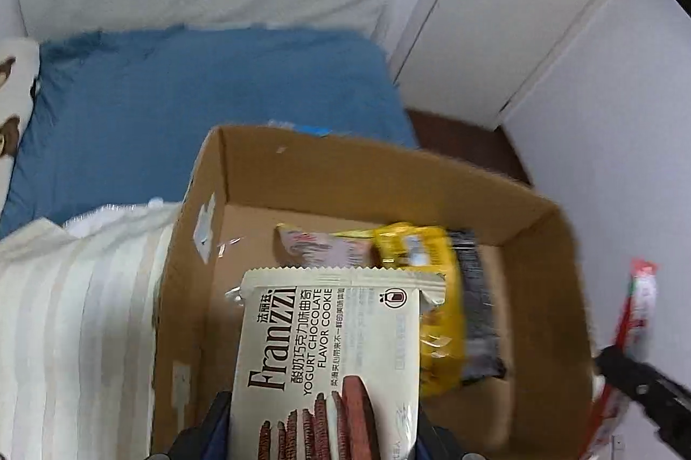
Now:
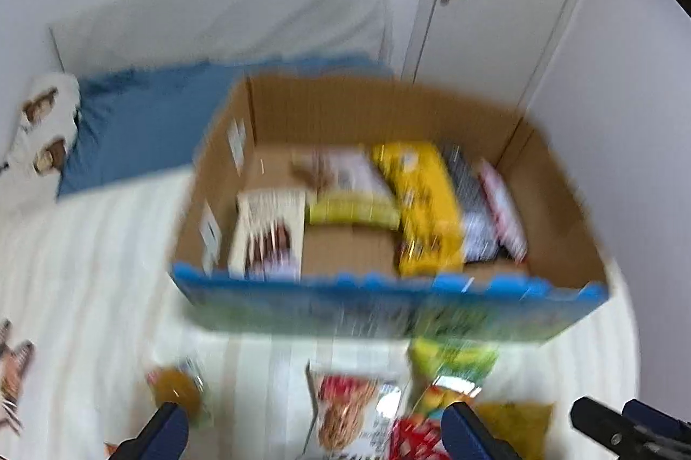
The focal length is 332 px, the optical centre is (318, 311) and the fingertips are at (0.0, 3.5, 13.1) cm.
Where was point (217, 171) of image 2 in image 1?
[182, 283]
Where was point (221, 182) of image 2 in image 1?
[187, 293]
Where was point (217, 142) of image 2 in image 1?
[180, 241]
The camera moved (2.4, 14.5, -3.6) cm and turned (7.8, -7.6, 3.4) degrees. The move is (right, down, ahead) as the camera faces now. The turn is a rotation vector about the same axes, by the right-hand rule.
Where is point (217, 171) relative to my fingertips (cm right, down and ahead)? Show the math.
In image 1: (182, 283)
Lens distortion: too large to triangulate
Estimated depth ≈ 27.7 cm
Right of the camera ≈ -9.3 cm
Down from the camera ≈ -12.9 cm
From the fingertips = (right, down, depth) − fingertips = (-9.3, -12.9, 27.7) − (0.0, 3.5, 13.1) = (-9.3, -16.4, 14.6) cm
Would the fingertips close on that exact spot? no
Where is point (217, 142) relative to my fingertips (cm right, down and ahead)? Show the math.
In image 1: (180, 241)
Lens distortion: too large to triangulate
Estimated depth ≈ 26.6 cm
Right of the camera ≈ -9.3 cm
Down from the camera ≈ -15.6 cm
From the fingertips = (right, down, depth) − fingertips = (-9.3, -15.6, 26.6) − (0.0, 3.5, 13.1) = (-9.3, -19.1, 13.5) cm
Would the fingertips close on that exact spot? no
